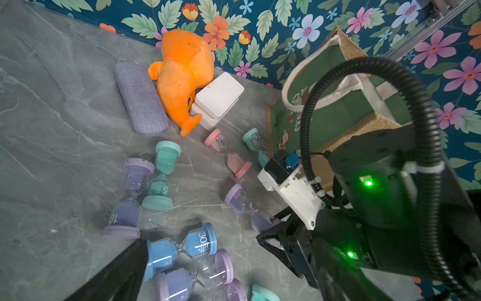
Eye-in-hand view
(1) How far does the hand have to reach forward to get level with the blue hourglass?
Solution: 97 millimetres
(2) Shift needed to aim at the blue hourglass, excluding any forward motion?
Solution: left: 72 millimetres and down: 140 millimetres
